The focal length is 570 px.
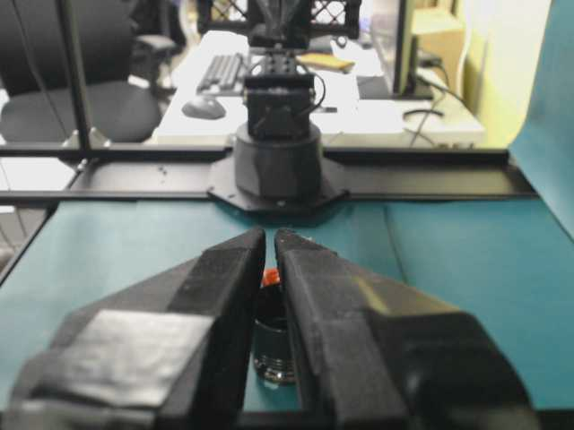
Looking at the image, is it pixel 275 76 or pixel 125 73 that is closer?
pixel 275 76

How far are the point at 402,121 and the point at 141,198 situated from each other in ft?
1.950

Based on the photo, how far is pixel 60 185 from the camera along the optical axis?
88.6cm

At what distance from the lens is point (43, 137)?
1.525 meters

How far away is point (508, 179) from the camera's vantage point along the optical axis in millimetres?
900

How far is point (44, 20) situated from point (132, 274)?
51.64 inches

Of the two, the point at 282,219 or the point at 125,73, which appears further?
the point at 125,73

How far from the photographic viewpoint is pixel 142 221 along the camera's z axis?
76.5 cm

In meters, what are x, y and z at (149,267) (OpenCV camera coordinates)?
(-0.177, 0.031, 0.666)

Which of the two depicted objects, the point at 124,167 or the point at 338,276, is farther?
the point at 124,167

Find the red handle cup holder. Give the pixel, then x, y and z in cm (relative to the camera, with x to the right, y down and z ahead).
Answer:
(273, 346), at (-2.0, 8.7, 46.5)

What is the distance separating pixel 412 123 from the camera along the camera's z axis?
3.825ft

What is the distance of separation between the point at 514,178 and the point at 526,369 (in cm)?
45.7

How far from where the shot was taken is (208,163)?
941 millimetres

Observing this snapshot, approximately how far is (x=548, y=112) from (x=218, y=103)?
2.201 feet

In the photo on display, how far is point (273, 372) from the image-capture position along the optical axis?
0.490 meters

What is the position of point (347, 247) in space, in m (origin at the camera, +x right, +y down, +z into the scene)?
(0.062, 0.008, 0.711)

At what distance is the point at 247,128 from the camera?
74.5 centimetres
